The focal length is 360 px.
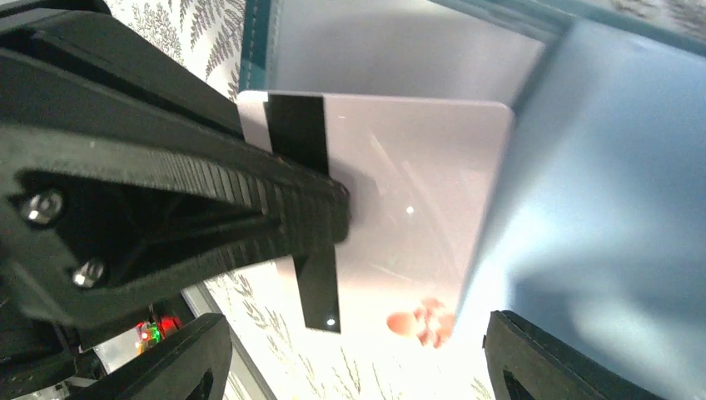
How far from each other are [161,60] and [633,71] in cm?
10.7

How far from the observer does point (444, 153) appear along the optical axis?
0.07 metres

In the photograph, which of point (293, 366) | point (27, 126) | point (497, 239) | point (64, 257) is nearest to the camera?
point (27, 126)

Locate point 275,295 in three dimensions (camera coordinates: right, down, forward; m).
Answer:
(-0.044, 0.051, 0.199)

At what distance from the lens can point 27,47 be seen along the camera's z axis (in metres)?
0.07

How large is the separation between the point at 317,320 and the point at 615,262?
85 mm

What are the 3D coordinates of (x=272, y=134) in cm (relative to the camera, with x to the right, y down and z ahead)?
(-1.8, -1.5, 7.7)

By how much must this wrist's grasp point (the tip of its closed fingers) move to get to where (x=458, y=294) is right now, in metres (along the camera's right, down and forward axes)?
(0.026, -0.009, 0.002)

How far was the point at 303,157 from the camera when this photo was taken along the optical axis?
80 millimetres

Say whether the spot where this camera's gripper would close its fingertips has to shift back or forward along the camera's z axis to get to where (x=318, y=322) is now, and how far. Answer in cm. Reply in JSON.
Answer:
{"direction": "forward", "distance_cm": 2.1}

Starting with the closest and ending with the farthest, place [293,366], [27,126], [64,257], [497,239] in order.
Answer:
[27,126]
[64,257]
[497,239]
[293,366]

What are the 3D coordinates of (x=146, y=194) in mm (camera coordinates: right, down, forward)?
(-58, -2, 99)

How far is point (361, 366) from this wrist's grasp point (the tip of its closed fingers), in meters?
0.08

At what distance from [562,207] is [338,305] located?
0.07m

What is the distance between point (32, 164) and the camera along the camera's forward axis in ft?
0.21

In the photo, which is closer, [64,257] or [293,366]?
[64,257]

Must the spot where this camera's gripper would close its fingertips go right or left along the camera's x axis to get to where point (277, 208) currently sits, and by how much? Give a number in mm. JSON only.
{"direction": "left", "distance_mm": 19}

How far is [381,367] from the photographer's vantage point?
15.6cm

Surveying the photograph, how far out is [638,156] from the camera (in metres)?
0.08

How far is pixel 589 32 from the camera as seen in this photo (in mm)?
78

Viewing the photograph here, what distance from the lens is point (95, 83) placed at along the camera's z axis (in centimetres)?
7.2

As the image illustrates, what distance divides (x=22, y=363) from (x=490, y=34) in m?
0.31

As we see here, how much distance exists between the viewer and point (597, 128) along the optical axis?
0.08 meters

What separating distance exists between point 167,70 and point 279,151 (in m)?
0.04

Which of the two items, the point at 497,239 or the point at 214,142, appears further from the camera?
the point at 497,239

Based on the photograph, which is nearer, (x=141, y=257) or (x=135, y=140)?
(x=135, y=140)
